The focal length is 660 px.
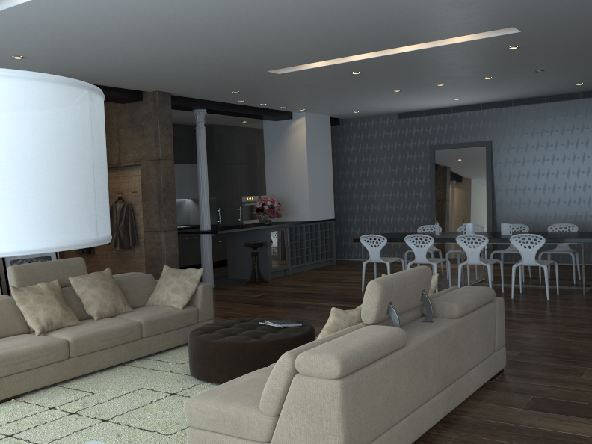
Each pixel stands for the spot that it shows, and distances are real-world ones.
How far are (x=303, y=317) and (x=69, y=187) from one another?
6.59 meters

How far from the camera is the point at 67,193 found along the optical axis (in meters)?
1.39

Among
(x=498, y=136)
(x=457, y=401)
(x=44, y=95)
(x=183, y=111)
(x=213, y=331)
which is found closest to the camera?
(x=44, y=95)

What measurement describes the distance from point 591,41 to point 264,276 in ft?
20.8

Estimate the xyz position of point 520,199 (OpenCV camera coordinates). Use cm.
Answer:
(409, -42, 1218)

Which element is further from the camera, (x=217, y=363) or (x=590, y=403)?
(x=217, y=363)

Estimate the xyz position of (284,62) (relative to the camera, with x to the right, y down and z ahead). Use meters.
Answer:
(-0.14, -1.86, 7.69)

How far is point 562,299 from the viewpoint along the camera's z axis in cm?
833

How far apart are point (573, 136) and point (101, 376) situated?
9.31 m

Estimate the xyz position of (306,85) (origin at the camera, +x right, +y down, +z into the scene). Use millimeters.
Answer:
(154, -1944, 9417)

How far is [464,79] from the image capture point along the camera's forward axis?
9.59 meters

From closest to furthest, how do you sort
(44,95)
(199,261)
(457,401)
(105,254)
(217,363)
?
1. (44,95)
2. (457,401)
3. (217,363)
4. (105,254)
5. (199,261)

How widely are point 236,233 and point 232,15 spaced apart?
655 centimetres

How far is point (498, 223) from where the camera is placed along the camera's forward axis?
1242 centimetres

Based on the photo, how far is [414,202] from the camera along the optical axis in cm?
1332

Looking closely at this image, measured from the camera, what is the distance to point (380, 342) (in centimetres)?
341

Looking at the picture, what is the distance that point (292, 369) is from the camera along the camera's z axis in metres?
3.22

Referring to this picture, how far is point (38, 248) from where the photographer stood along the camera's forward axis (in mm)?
1328

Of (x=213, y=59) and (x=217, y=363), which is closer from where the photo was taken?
(x=217, y=363)

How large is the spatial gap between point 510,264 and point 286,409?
971 centimetres

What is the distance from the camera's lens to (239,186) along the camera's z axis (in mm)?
14404

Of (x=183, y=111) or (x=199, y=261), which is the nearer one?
(x=183, y=111)

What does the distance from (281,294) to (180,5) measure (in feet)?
17.6
